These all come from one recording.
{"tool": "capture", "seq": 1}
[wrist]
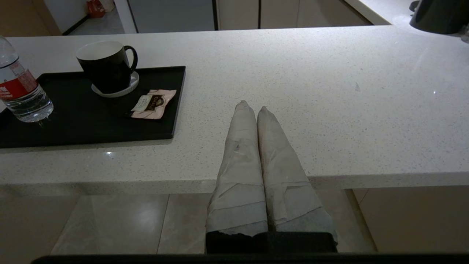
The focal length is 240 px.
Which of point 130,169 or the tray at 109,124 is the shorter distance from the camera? point 130,169
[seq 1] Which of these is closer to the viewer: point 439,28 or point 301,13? Closer: point 439,28
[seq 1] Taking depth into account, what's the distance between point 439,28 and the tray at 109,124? 0.942 meters or so.
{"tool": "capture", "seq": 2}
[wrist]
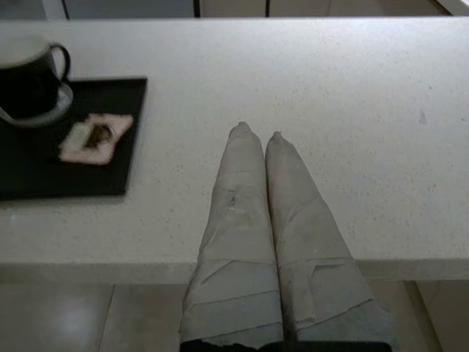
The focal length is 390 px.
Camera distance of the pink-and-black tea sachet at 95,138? Looks like 0.501 meters.
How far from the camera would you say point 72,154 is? It's 0.483 meters away.
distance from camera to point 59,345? It's roughly 1.171 meters from the lens.
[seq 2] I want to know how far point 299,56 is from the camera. Maybe 0.670 meters.
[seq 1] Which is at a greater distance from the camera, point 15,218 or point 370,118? Point 15,218 sits farther back.
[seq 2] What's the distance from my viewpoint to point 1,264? Depth: 0.377 meters.
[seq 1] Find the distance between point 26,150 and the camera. Point 26,150 sits about 0.408 meters away.
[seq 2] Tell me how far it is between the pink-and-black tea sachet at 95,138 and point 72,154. It's about 0.038 meters.
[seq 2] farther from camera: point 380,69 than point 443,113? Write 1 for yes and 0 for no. 1
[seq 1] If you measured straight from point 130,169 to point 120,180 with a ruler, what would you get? Roughly 0.024 meters in a straight line.
